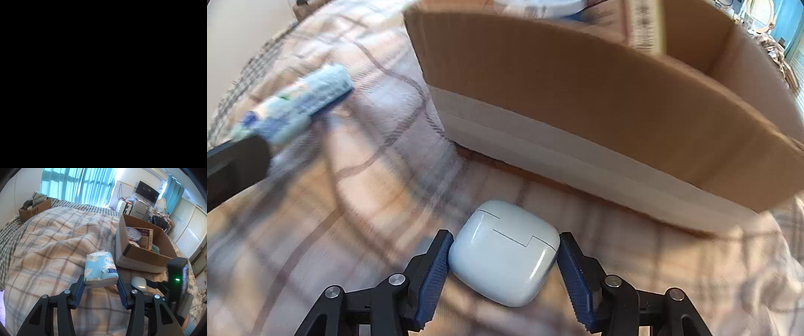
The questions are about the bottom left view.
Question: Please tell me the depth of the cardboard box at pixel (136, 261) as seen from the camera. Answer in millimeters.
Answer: 197 millimeters

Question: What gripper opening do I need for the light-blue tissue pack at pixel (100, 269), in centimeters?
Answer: 4.8 centimeters

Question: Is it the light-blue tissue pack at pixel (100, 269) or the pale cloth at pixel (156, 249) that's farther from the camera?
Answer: The pale cloth

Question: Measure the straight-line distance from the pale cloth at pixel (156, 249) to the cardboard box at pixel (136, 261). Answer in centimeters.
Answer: 16.8 centimeters

